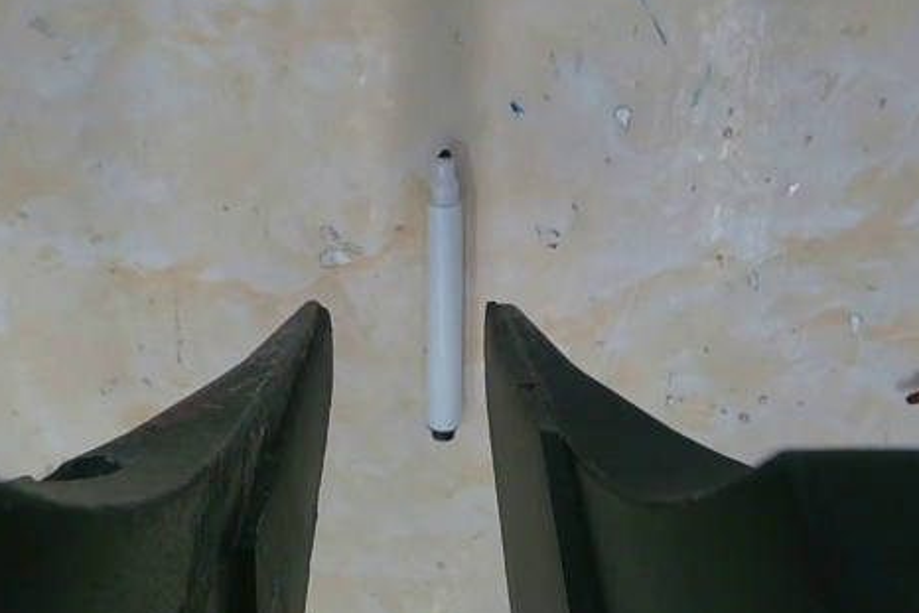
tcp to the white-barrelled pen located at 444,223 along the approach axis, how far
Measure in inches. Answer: That'd be 1.8 inches.
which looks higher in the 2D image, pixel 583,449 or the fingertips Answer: The fingertips are higher in the 2D image.
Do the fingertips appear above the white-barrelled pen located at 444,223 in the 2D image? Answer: No.
